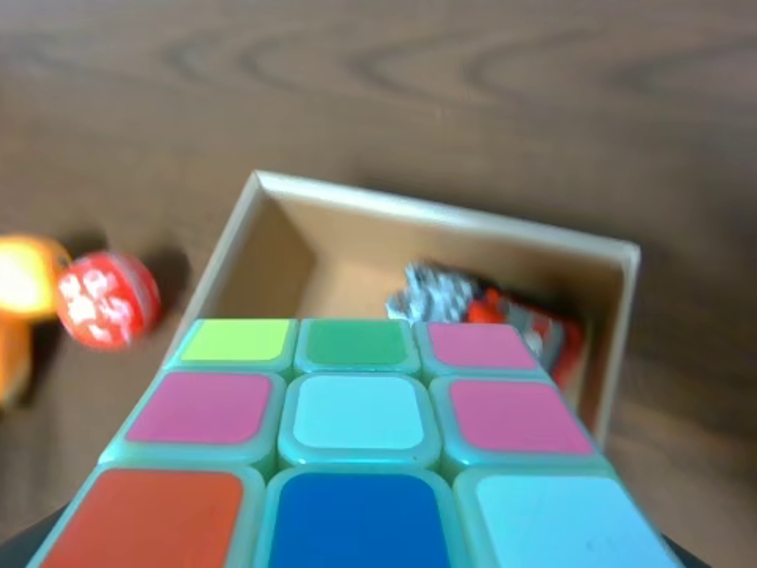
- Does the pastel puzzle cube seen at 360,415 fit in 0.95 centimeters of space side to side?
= nope
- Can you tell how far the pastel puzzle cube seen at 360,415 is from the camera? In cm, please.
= 7.7
